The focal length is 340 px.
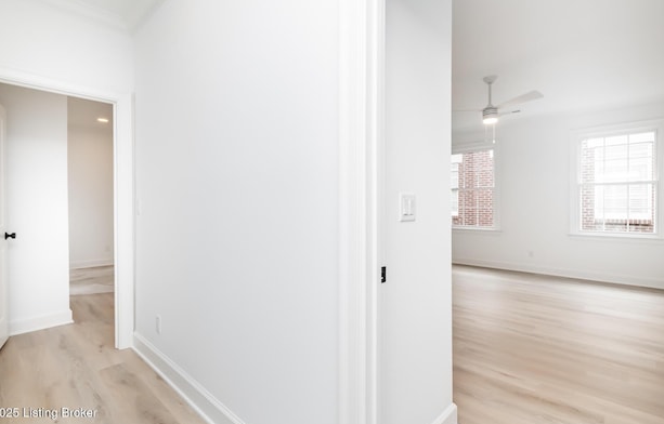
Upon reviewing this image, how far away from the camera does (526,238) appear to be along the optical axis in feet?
20.3

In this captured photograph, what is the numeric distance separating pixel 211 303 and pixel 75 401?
3.53 ft

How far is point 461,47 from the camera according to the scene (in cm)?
340

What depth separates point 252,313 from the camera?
5.25ft

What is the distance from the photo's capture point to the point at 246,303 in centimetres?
164

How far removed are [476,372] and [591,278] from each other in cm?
447

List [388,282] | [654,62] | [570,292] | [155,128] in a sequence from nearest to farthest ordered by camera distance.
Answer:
[388,282] → [155,128] → [654,62] → [570,292]

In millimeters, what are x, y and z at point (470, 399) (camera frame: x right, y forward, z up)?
(844, 2077, -1144)

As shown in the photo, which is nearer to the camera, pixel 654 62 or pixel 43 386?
pixel 43 386

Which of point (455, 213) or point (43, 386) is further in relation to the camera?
point (455, 213)

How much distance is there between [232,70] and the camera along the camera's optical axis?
5.65 ft

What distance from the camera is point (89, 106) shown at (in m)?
5.00

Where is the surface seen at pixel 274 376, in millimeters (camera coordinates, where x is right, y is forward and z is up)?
(-252, 1485, -725)

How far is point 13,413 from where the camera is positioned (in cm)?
190

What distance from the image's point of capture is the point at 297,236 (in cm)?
138

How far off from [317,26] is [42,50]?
7.87 feet

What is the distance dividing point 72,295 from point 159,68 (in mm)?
3557

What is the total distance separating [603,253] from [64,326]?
23.9 feet

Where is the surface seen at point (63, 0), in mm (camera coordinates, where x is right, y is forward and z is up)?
(-1988, 2474, 1567)

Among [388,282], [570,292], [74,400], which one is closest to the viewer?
[388,282]

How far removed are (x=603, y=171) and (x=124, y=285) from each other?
6758 mm

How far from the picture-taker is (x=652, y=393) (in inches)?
85.8

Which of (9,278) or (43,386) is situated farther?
(9,278)
